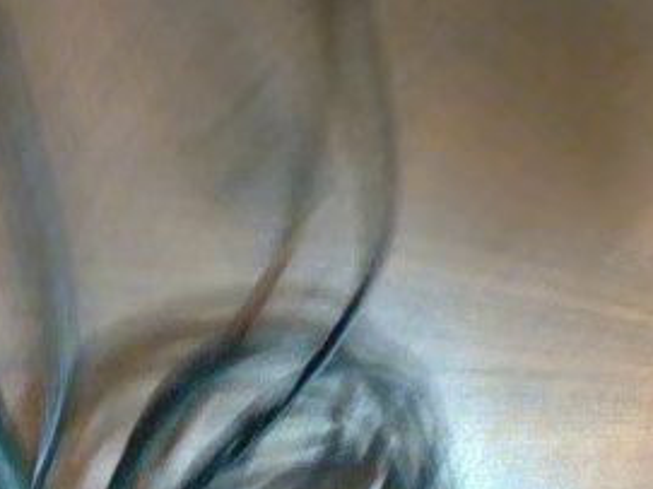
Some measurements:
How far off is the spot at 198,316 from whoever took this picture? 183 millimeters
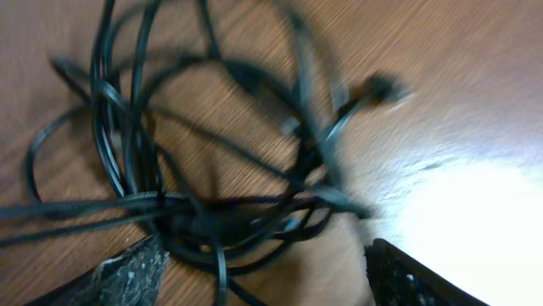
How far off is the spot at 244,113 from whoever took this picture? 136 millimeters
